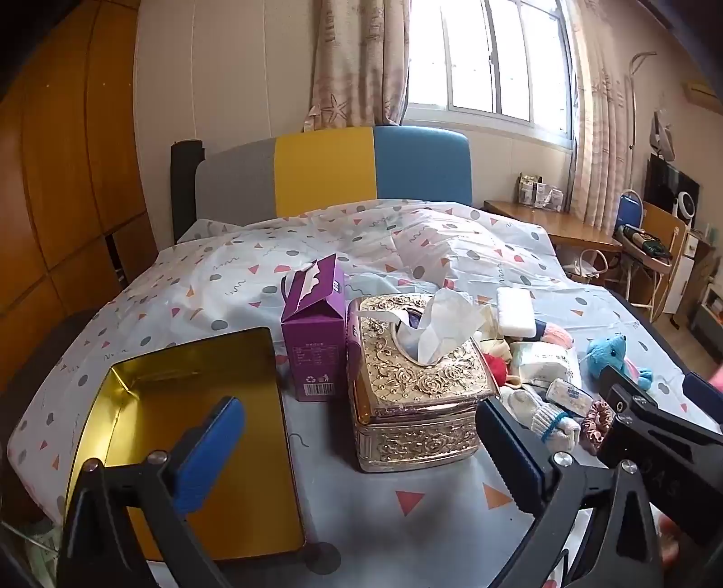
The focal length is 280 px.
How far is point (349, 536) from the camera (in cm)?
18.4
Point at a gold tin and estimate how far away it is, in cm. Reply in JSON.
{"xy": [152, 396], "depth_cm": 31.2}
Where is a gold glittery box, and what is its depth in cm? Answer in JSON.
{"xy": [412, 413], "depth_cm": 19.0}
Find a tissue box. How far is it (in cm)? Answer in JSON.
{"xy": [312, 319], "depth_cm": 25.4}
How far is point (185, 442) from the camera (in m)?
0.070
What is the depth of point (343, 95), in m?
0.896
